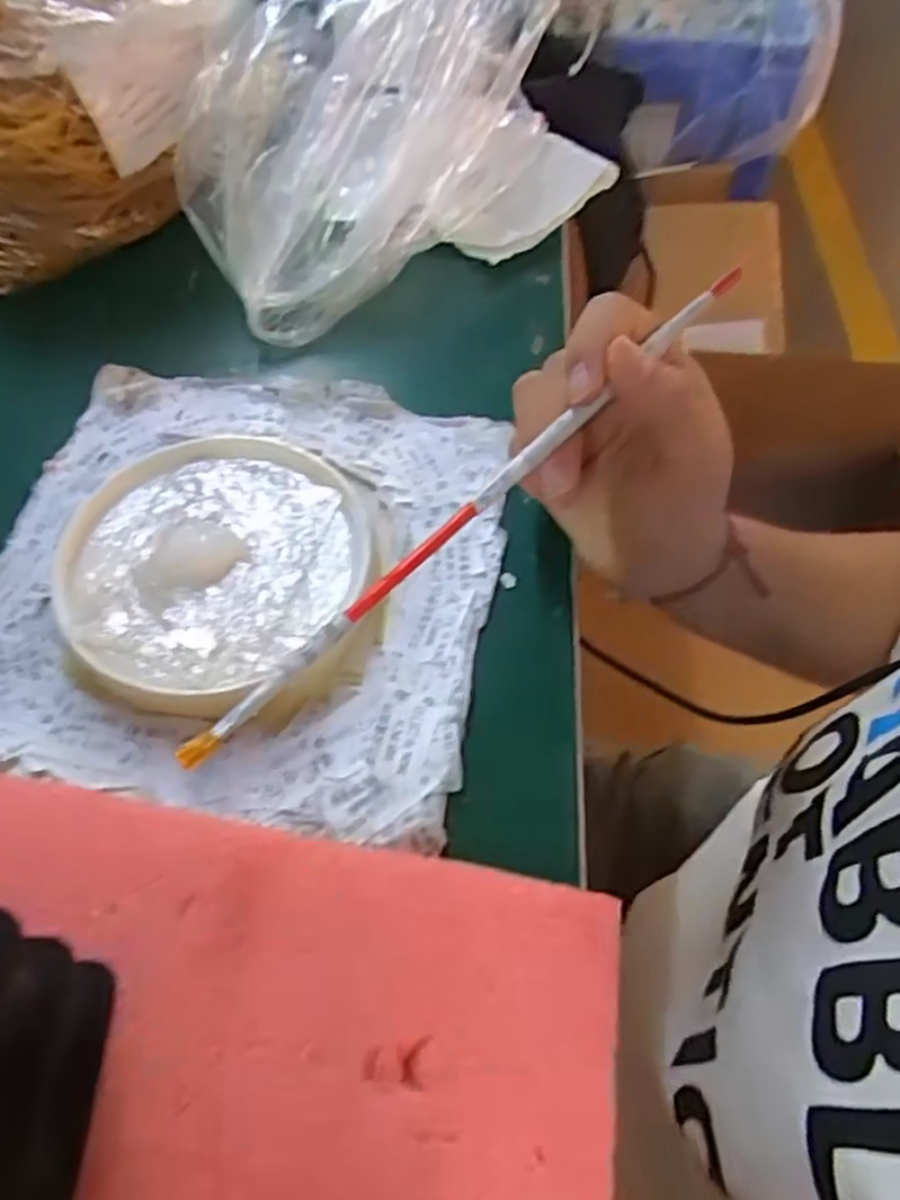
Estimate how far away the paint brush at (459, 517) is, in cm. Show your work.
Edge pixels: (181, 766), (741, 271)
Physical size across the view ~ 24.1 cm
Apparent size = sqrt((741 - 181)**2 + (766 - 271)**2) = 747 px
Focal length ~ 830 px
Distance = focal length * physical size / apparent size = 830 * 24.1 / 747 = 26.8 cm
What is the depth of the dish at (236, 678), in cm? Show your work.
Edge pixels: (52, 578), (375, 578)
Physical size across the view ~ 12.6 cm
Apparent size = 375 - 52 = 323 px
Distance = focal length * physical size / apparent size = 830 * 12.6 / 323 = 32.4 cm
